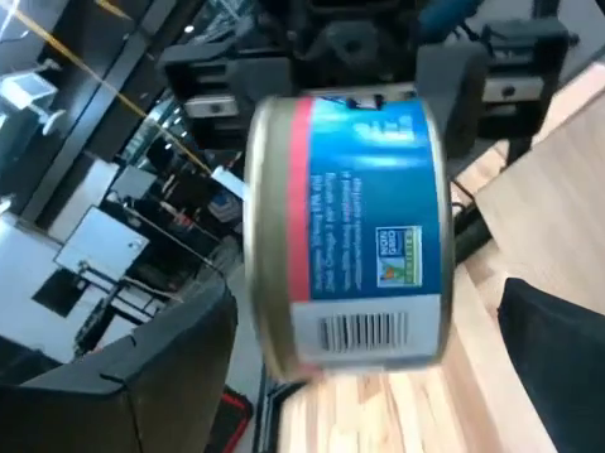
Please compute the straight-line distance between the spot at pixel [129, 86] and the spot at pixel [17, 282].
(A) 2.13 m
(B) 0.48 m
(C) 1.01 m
A
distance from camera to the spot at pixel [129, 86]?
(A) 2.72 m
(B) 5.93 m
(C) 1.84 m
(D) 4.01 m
D
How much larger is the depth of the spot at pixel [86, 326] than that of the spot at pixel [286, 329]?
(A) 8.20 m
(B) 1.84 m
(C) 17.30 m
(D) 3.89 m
D
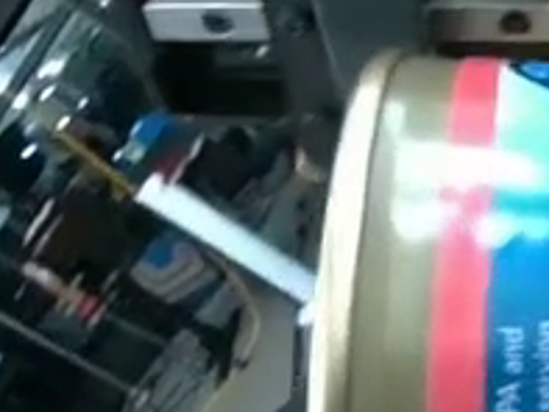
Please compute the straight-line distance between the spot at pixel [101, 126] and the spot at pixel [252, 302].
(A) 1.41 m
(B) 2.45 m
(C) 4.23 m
A
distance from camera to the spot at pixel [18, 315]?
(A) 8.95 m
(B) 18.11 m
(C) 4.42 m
C
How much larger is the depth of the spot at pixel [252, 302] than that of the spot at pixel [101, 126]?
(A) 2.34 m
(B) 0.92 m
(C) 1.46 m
B
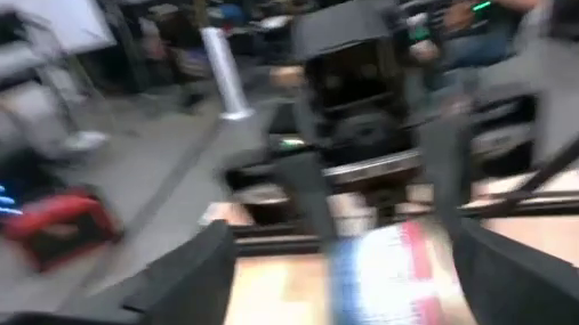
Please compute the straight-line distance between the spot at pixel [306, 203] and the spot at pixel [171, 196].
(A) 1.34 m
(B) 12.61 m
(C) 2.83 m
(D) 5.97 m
C
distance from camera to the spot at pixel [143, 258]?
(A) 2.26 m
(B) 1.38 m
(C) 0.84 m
A
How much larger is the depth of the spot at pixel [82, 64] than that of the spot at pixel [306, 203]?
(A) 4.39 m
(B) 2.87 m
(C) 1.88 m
A
